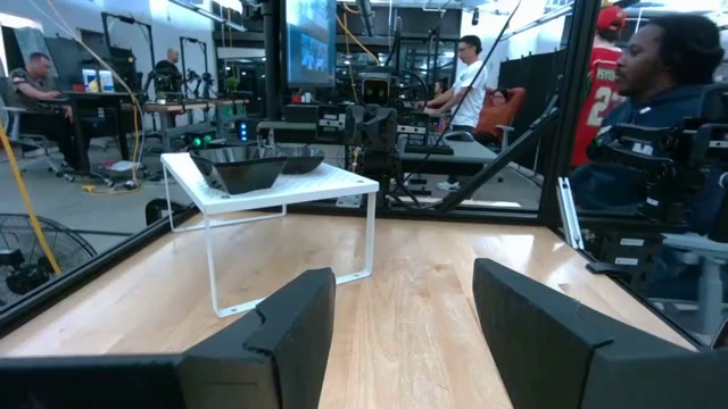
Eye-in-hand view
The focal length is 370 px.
1. Check if the spot at (551, 36) is closer to camera than the spot at (312, 41). True or false?
False.
2. Report the depth value at the spot at (69, 218). (in m) Tell me briefly.
Its depth is about 2.91 meters.
3. In three-dimensional space, how far apart are the spot at (215, 105) and the spot at (69, 218)? (in m) Tell me briefly.
About 2.09 meters.
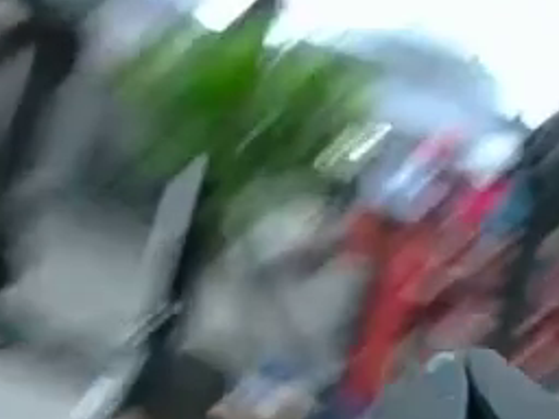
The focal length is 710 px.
4. Report the depth value at the spot at (230, 114). (in m) Tell me briefly.
Its depth is about 0.65 meters.
5. In three-dimensional space, how far apart are the spot at (191, 389) and the spot at (186, 221)? (in m) Tell me briefly.
About 0.17 meters.
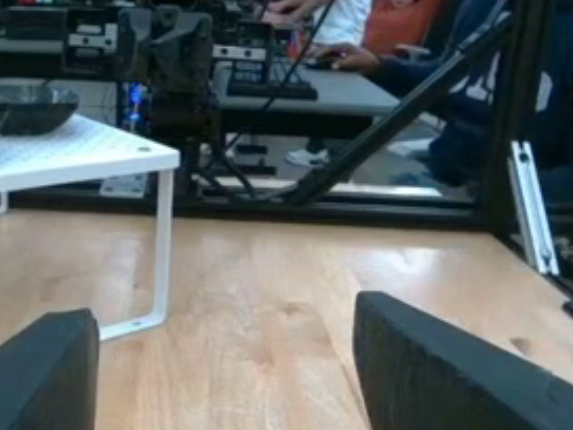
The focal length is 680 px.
6. Report the depth value at the spot at (156, 129). (in m) Tell me briefly.
Its depth is about 0.73 meters.
7. In three-dimensional space, how far apart are the spot at (205, 186) and the spot at (485, 418)? (in m) Tell me briefly.
About 0.75 meters.
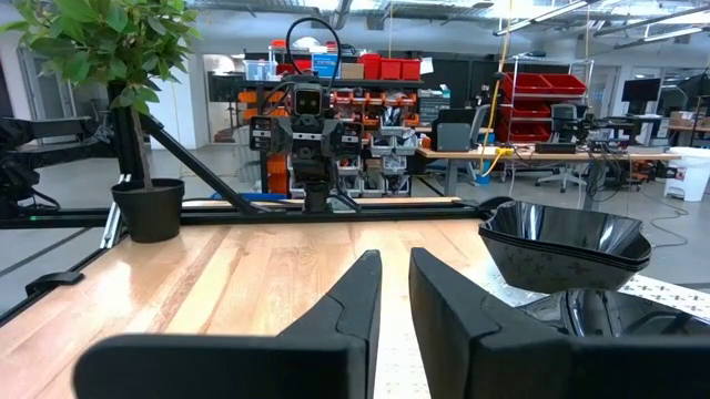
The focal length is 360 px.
8. Report the depth value at the spot at (125, 296). (in m) Tell me briefly.
Its depth is about 0.47 meters.
9. In three-dimensional space, how far apart are the spot at (382, 384) and the spot at (125, 296)? (in m) Tell me briefly.
About 0.36 meters.
